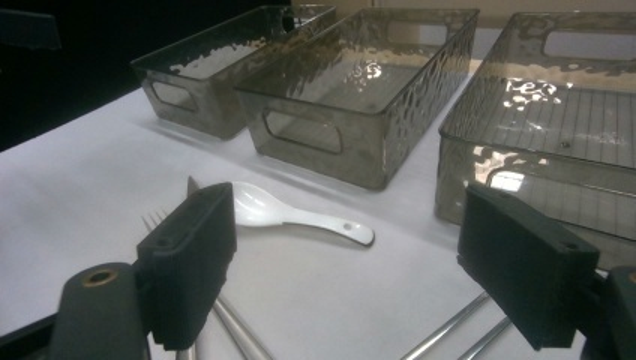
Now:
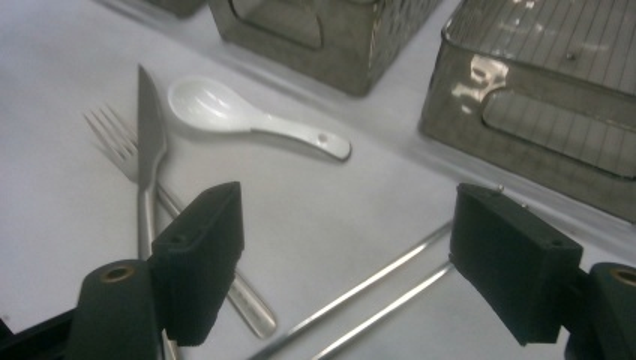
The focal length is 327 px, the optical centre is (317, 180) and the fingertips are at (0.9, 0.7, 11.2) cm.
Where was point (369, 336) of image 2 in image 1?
out of view
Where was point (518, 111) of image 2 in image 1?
[525, 190]
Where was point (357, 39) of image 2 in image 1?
[371, 143]
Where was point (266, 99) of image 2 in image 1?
[295, 198]
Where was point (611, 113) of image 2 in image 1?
[601, 181]
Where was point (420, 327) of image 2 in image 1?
out of view
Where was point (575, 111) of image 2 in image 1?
[569, 183]
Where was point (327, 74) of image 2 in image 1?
[348, 174]
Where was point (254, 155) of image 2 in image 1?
[286, 245]
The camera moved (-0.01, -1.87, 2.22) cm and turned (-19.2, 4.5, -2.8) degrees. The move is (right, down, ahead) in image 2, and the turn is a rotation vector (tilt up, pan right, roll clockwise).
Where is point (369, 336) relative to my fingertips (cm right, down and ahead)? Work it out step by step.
In image 1: out of view, so can't triangulate
Depth ≈ 16.6 cm
Right of the camera = (x − centre x) × depth / focal length = (369 − 317) × 16.6 / 327 = 2.6 cm
Down from the camera = (y − centre y) × depth / focal length = (336 − 180) × 16.6 / 327 = 7.9 cm
From the fingertips = (right, down, depth) − fingertips = (2.6, 7.9, 16.6) − (0.9, 0.7, 11.2) = (1.7, 7.2, 5.4) cm
Between the fingers? no
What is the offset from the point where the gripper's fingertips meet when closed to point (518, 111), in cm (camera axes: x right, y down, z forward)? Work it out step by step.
In image 1: (525, 190)
Lens distortion: small
With the camera's turn undone = (525, 190) rotated by (19.2, -4.5, 2.8) degrees = (500, 89)
Disparity in y = 89 − 111 = -22 px
Pixels from centre = 89 − 180 = -91 px
Depth = (focal length × move down − pixels from centre × move ahead) / disparity = (327 × (-1.87) − (-91) × 2.22) / (-22) = (-611.49 − (-202.02)) / (-22) = -409.47 / (-22) = 18.6 cm
Right of the camera = (x − centre x) × depth / focal length = (518 − 317) × 18.6 / 327 = 11.4 cm
Down from the camera = (y − centre y) × depth / focal length = (111 − 180) × 18.6 / 327 = -3.9 cm
From the fingertips = (right, down, depth) − fingertips = (11.4, -3.9, 18.6) − (0.9, 0.7, 11.2) = (10.5, -4.6, 7.4) cm
Between the fingers? no
